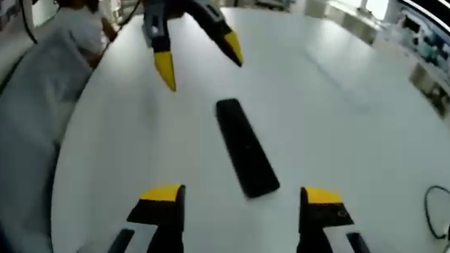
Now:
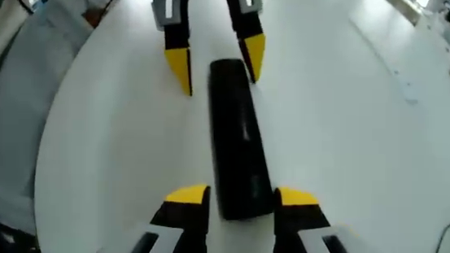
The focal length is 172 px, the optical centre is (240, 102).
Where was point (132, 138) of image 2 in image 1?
[162, 160]
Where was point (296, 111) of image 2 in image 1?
[276, 128]
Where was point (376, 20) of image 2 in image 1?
[330, 49]
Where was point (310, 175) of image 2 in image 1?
[294, 166]
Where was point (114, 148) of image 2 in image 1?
[146, 170]
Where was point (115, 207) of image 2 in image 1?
hidden
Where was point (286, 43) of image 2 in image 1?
[260, 83]
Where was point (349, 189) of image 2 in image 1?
[323, 172]
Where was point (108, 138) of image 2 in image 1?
[138, 163]
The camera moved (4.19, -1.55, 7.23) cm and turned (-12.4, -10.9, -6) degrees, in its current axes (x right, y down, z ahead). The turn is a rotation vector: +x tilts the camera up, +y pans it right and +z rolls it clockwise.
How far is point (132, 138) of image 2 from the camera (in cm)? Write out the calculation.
Same point in image 1: (162, 160)
Lens distortion: too large to triangulate
Depth by eye ≈ 14.0 cm
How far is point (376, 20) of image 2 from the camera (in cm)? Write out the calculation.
Same point in image 1: (330, 49)
Lens distortion: too large to triangulate
Depth by eye ≈ 34.4 cm
